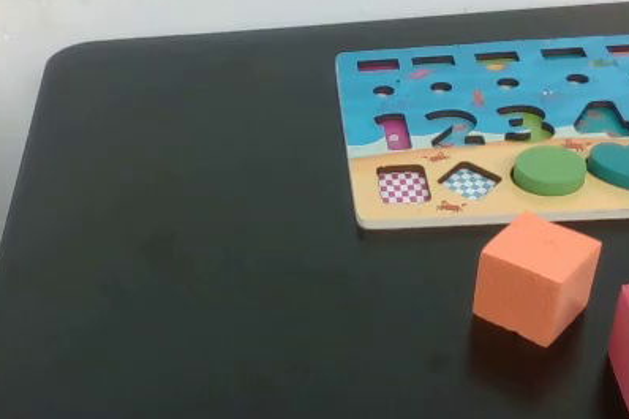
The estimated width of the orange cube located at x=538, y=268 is 4.6 centimeters.
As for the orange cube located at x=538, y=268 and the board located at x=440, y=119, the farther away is the board.
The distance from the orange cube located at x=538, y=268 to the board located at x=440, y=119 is 17.0 centimeters.
